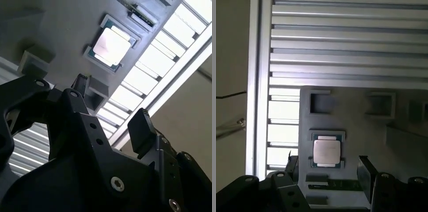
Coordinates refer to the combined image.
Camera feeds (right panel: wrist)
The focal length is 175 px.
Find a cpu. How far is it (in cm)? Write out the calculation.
Location: (326, 151)
Edges: (326, 136), (326, 166)
Apparent size = 166 - 136 = 30 px
Real size ~ 4.9 cm
Distance = focal length * real size / apparent size = 175 * 4.9 / 30 = 28.6 cm
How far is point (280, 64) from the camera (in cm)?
29.2
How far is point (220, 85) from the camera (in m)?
1.115
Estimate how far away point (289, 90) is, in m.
0.294
